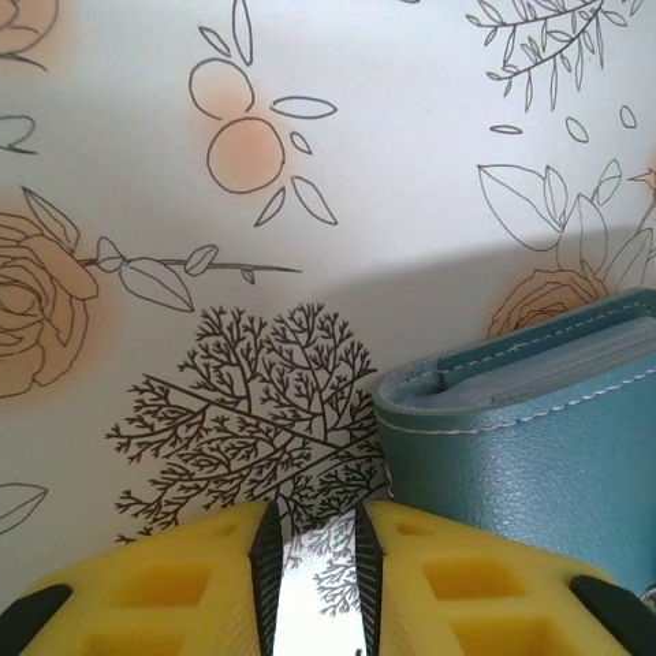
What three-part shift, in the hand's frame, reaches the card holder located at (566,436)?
4 cm to the right; 2 cm up; 0 cm back.

